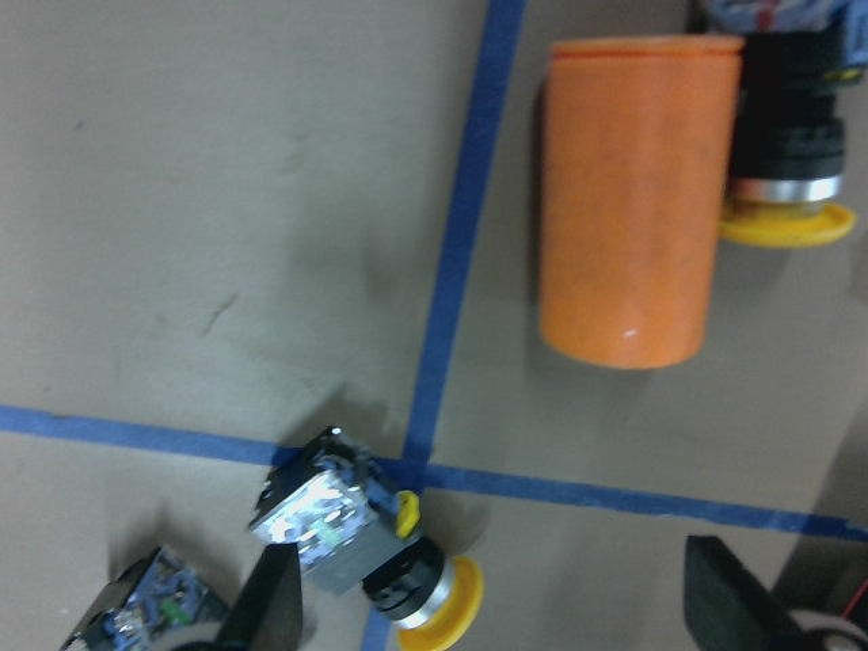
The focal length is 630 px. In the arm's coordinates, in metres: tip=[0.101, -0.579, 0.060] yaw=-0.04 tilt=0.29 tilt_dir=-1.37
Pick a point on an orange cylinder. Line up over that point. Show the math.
Orange cylinder: at (640, 109)
Going straight down, the gripper lands at: (459, 421)
Offset right in the image ≈ 0.037 m
Offset up in the image ≈ 0.106 m
Image right, in the arm's axes = (cos(yaw), sin(yaw)) = (cos(-0.04), sin(-0.04)) = (0.999, -0.040)
Image up, in the arm's axes = (-sin(yaw), cos(yaw)) = (0.040, 0.999)
Move = offset right × image right + offset up × image up = 0.037 × (0.999, -0.040) + 0.106 × (0.040, 0.999) = (0.041, 0.104) m
Target = tip + move = (0.101, -0.579) + (0.041, 0.104) = (0.142, -0.475) m
Distance to move = √(0.041² + 0.104²) = 0.112 m
Lined up to begin with (within 0.02 m)? 0.112 ≥ 0.02, so no
